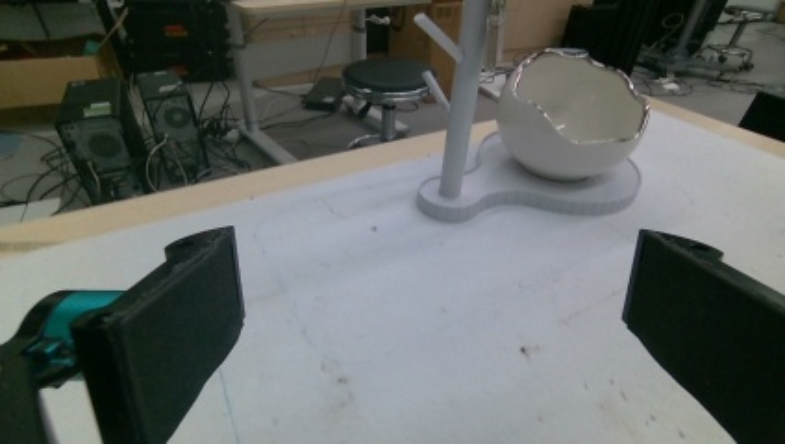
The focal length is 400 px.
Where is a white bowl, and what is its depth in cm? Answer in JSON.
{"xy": [573, 110], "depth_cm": 42.4}
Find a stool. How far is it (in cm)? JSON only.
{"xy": [382, 80], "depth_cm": 125.2}
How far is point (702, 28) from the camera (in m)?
3.067
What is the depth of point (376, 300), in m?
0.282
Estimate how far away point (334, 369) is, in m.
0.238
